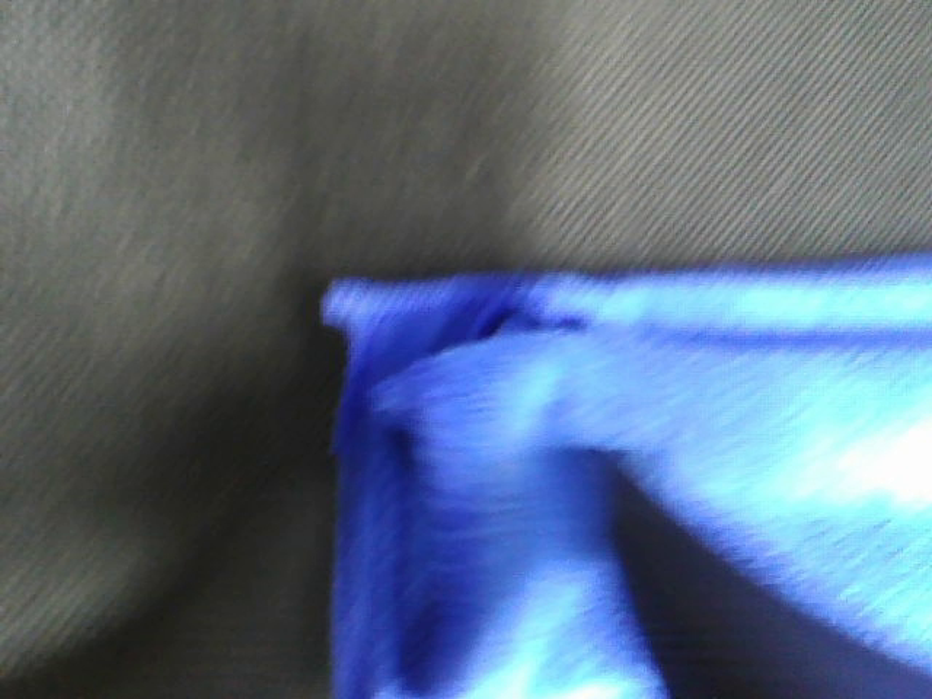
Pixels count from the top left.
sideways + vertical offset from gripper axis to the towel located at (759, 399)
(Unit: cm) right by 5.5 and up by 1.1
